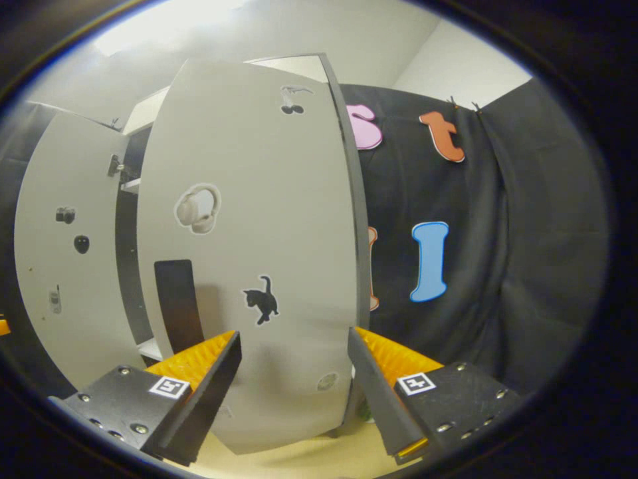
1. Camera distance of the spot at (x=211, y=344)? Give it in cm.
11.6 cm or so.
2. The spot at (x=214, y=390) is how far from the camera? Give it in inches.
Somewhere near 3.0 in.
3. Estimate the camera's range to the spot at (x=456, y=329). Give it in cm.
It's roughly 68.6 cm from the lens.
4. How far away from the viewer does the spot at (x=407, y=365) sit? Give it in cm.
The spot at (x=407, y=365) sits about 9.3 cm away.
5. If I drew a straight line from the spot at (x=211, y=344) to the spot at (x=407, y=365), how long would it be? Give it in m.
I get 0.127 m.
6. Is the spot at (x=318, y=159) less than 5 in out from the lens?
no
